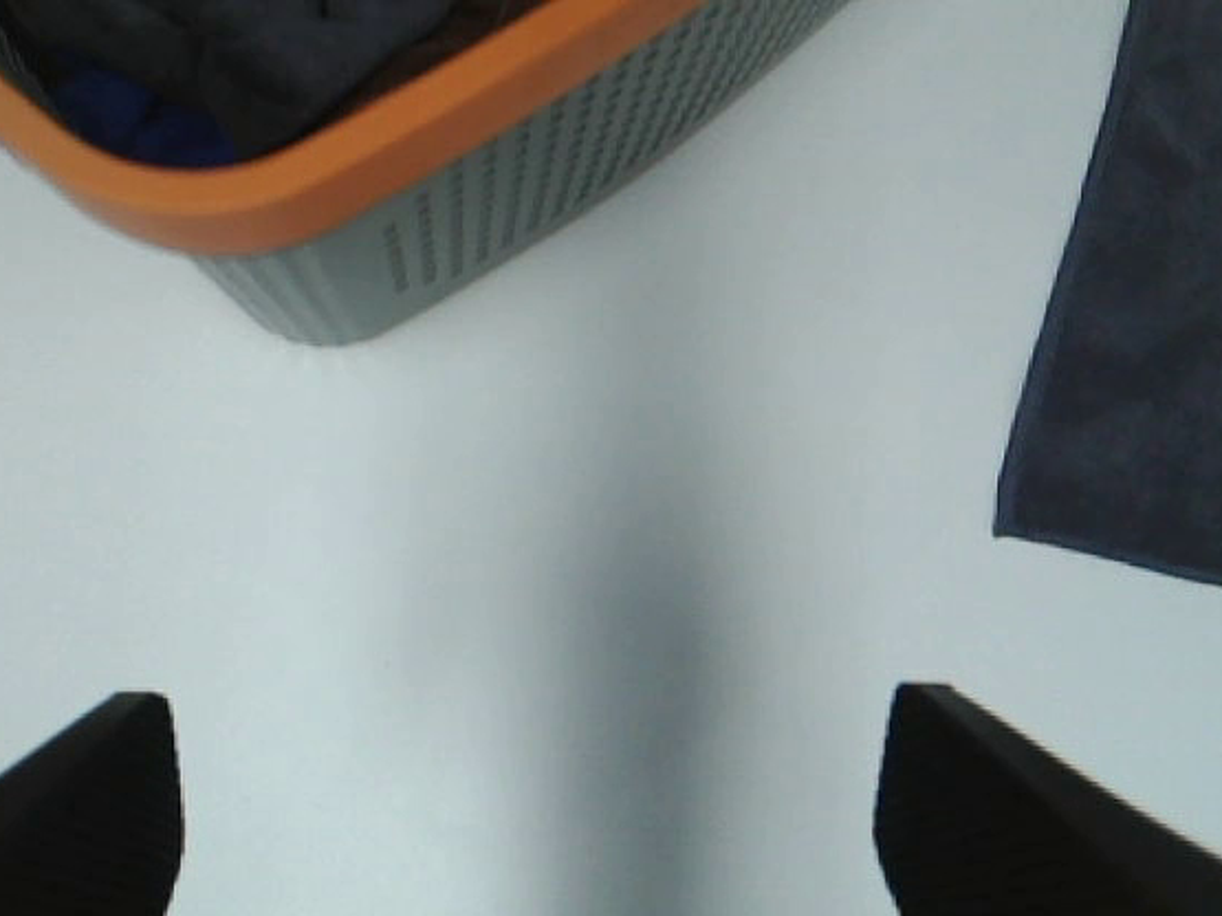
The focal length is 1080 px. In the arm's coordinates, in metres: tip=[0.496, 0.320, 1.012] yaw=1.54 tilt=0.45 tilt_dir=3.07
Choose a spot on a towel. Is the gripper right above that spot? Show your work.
Towel: at (1132, 331)
Spot straight below the gripper: (498, 630)
Offset right in the image ≈ 0.242 m
Offset up in the image ≈ 0.115 m
Image right, in the arm's axes = (cos(yaw), sin(yaw)) = (cos(1.54), sin(1.54)) = (0.031, 1.000)
Image up, in the arm's axes = (-sin(yaw), cos(yaw)) = (-1.000, 0.031)
Move = offset right × image right + offset up × image up = 0.242 × (0.031, 1.000) + 0.115 × (-1.000, 0.031) = (-0.107, 0.246) m
Target = tip + move = (0.496, 0.320) + (-0.107, 0.246) = (0.389, 0.566) m
Distance to move = √((-0.107)² + 0.246²) = 0.268 m
Lined up (within 0.02 m)? 0.268 ≥ 0.02, so no
